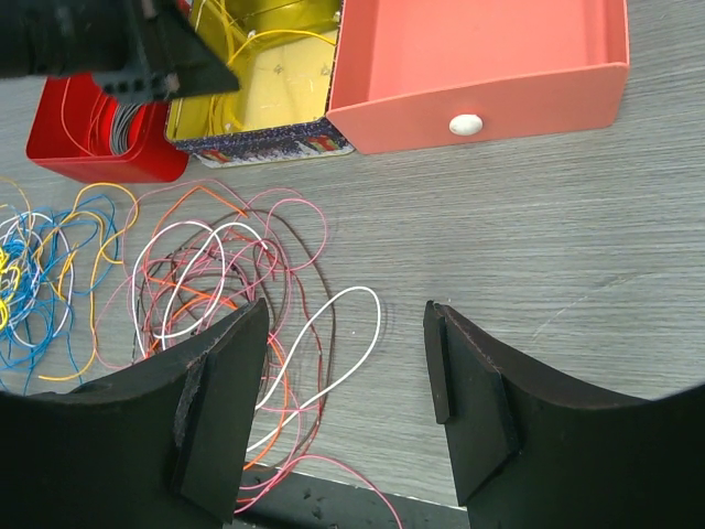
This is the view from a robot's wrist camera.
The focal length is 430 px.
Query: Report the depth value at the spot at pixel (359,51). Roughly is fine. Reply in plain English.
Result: The camera sees the spot at pixel (359,51) at a depth of 347 mm.
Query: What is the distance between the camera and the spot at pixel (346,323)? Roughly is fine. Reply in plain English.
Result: The distance between the camera and the spot at pixel (346,323) comes out to 330 mm.
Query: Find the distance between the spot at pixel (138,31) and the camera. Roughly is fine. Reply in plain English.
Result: From where the picture was taken, the spot at pixel (138,31) is about 261 mm away.
